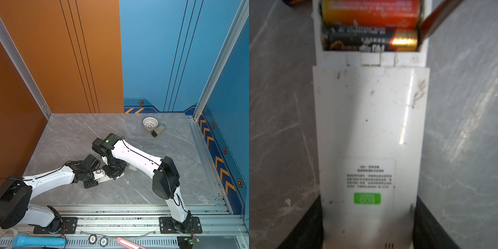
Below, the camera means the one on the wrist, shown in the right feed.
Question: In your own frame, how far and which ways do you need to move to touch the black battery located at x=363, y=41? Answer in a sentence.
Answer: The fingertips need to go 1 millimeter to the left, 90 millimeters up and 11 millimeters forward.

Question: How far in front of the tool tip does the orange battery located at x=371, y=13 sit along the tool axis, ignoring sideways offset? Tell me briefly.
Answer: 13 millimeters.

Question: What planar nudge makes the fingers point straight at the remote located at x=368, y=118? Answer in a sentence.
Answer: The offset is 1 millimeter to the right and 59 millimeters up.

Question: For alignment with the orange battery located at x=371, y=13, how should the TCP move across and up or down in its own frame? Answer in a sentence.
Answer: That's 2 millimeters to the right and 100 millimeters up.

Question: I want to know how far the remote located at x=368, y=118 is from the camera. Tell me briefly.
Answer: Somewhere near 68 millimeters.

